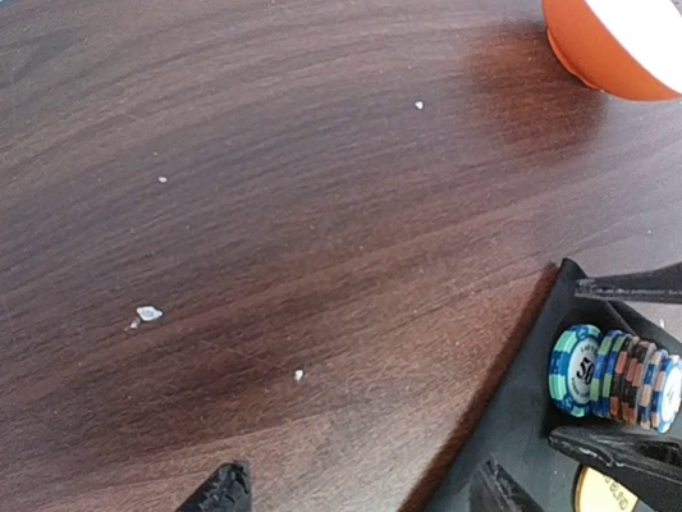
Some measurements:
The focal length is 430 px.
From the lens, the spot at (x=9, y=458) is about 0.108 m away.
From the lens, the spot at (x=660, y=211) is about 0.211 m away.
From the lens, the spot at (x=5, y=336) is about 0.118 m away.
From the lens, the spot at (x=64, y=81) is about 0.143 m away.
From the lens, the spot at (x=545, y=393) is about 0.157 m away.
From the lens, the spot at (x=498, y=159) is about 0.183 m away.
